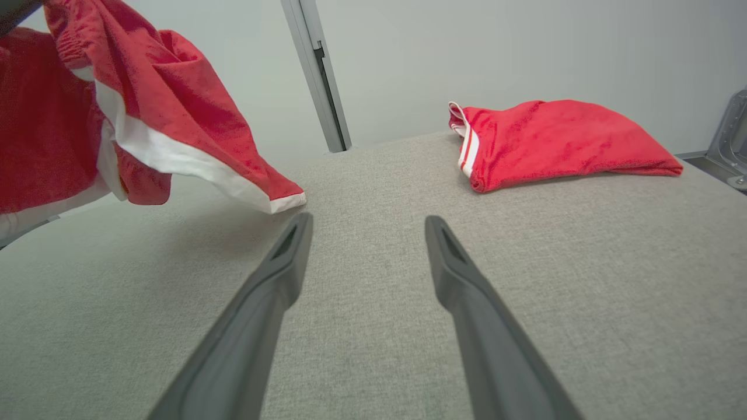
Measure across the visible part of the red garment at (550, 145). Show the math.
Real size: about 20.3 cm
Edges: (461, 147), (658, 144)
Size in the image = sqrt((658 - 461)^2 + (147 - 144)^2) = 197 px
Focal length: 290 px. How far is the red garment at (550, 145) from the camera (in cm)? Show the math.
Depth = focal length * real size / size in the image = 290 * 20.3 / 197 = 29.9 cm
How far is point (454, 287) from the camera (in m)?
0.082
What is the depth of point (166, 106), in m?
0.196
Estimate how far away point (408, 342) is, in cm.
18.9
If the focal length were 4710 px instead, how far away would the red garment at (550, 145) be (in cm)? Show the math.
Depth = focal length * real size / size in the image = 4710 * 20.3 / 197 = 485.3 cm
